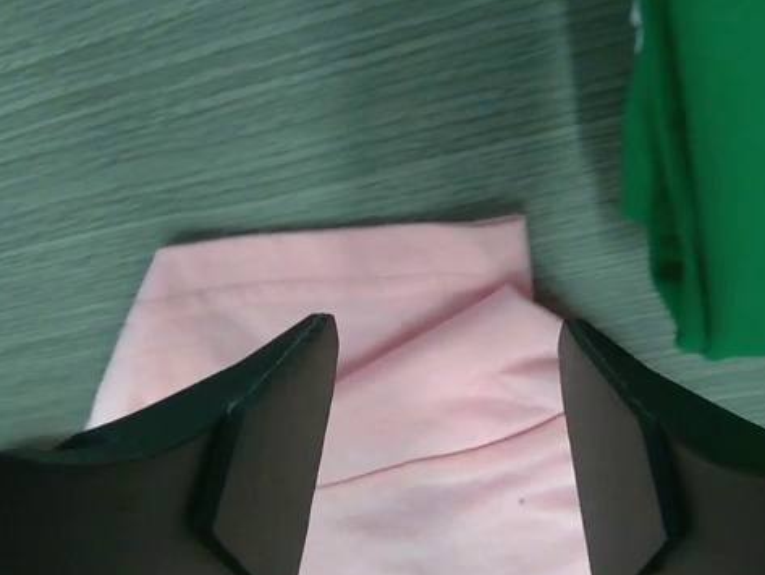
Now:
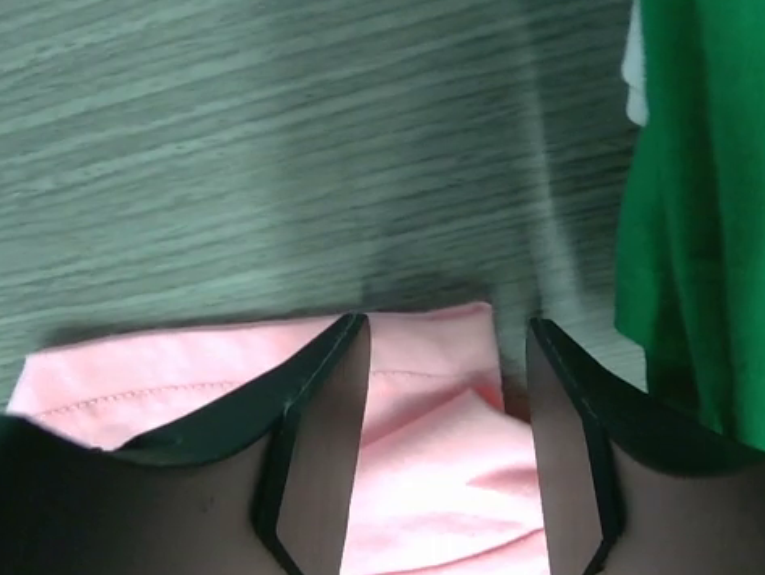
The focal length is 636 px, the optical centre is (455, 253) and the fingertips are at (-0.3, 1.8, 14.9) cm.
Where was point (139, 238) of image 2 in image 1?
[251, 154]
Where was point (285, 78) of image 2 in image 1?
[372, 25]
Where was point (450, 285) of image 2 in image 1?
[494, 197]
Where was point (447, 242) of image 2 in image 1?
[492, 159]
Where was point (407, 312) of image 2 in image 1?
[456, 222]
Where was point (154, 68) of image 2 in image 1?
[275, 16]
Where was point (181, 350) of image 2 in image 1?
[275, 250]
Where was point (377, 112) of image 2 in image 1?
[441, 52]
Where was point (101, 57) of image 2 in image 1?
[235, 8]
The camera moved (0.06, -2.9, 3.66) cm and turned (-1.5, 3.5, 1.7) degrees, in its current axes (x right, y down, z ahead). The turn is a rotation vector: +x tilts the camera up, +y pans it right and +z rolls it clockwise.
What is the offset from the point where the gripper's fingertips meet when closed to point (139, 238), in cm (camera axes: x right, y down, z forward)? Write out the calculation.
In image 1: (251, 154)
Lens distortion: small
With the camera's turn undone = (251, 154) rotated by (1.5, -3.5, -1.7) degrees = (203, 141)
Parallax in y = 141 - 238 = -97 px
Pixels from centre = 141 - 253 = -112 px
Depth = (focal length · move down - pixels from centre · move ahead) / parallax = (636 · (-2.9) - (-112) · 3.66) / (-97) = (-1844.4 - (-409.92)) / (-97) = -1434.48 / (-97) = 14.8 cm
Right of the camera = (x - centre x) · depth / focal length = (139 - 455) · 14.8 / 636 = -7.4 cm
Down from the camera = (y - centre y) · depth / focal length = (238 - 253) · 14.8 / 636 = -0.3 cm
Offset = (right, down, depth) - fingertips = (-7.4, -0.3, 14.8) - (-0.3, 1.8, 14.9) = (-7.1, -2.1, -0.1) cm
If I closed now, would that point be between the fingertips? no
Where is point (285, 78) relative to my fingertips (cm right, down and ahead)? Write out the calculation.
In image 1: (372, 25)
Lens distortion: small
With the camera's turn undone = (372, 25) rotated by (1.5, -3.5, -1.7) degrees = (324, 7)
Parallax in y = 7 - 78 = -71 px
Pixels from centre = 7 - 253 = -246 px
Depth = (focal length · move down - pixels from centre · move ahead) / parallax = (636 · (-2.9) - (-246) · 3.66) / (-71) = (-1844.4 - (-900.36)) / (-71) = -944.04 / (-71) = 13.3 cm
Right of the camera = (x - centre x) · depth / focal length = (285 - 455) · 13.3 / 636 = -3.6 cm
Down from the camera = (y - centre y) · depth / focal length = (78 - 253) · 13.3 / 636 = -3.7 cm
Offset = (right, down, depth) - fingertips = (-3.6, -3.7, 13.3) - (-0.3, 1.8, 14.9) = (-3.3, -5.5, -1.6) cm
If I closed now, would that point be between the fingertips? no
